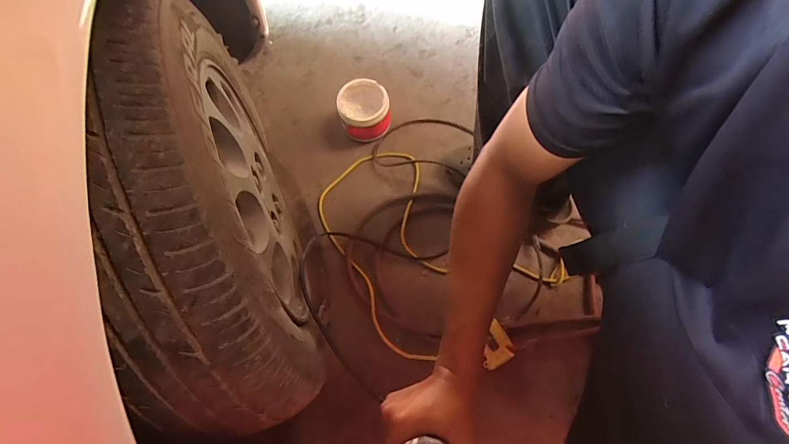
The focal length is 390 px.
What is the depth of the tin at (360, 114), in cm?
83.7
